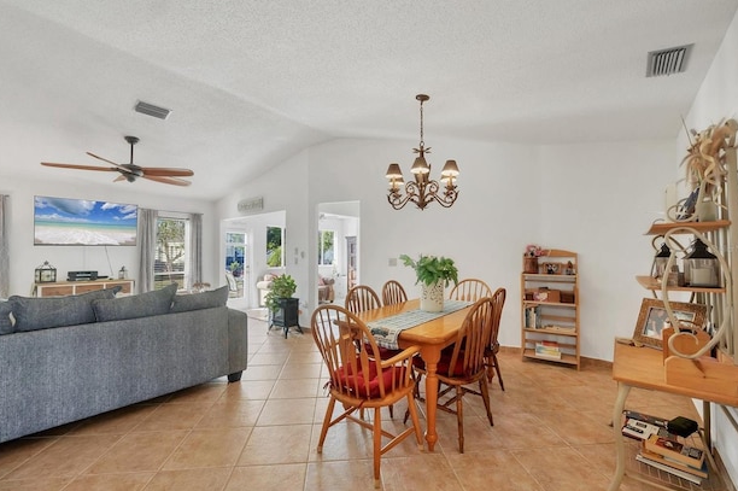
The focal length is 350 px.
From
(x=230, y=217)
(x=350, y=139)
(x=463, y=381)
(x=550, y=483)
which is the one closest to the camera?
(x=550, y=483)

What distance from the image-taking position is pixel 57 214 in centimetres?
581

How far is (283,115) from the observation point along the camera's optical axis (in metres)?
4.30

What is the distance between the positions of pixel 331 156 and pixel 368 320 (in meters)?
3.39

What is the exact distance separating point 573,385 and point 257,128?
472 centimetres

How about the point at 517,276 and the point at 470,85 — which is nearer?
the point at 470,85

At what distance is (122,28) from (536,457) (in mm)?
4039

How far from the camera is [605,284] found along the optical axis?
3787 mm

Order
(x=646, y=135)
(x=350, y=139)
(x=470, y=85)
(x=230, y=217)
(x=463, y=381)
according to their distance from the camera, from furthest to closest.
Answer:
(x=230, y=217)
(x=350, y=139)
(x=646, y=135)
(x=470, y=85)
(x=463, y=381)

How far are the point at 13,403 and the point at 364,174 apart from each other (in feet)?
13.8

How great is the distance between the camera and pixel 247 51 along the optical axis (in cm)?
266

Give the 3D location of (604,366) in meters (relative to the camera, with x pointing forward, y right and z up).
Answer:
(3.77, 2.56, -1.31)

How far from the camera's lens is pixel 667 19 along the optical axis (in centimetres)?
182

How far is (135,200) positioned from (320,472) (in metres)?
6.72

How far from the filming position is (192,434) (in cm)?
244

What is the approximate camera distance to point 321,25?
222 centimetres

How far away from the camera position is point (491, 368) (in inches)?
120

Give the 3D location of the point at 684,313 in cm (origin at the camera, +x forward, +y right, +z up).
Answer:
(193, 175, -37)

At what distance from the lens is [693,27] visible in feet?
6.12

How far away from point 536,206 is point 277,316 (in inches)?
157

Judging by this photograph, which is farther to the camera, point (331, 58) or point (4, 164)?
point (4, 164)

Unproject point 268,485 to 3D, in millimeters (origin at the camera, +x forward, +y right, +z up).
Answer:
(1905, -554, -1321)

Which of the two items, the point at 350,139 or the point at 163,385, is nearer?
the point at 163,385
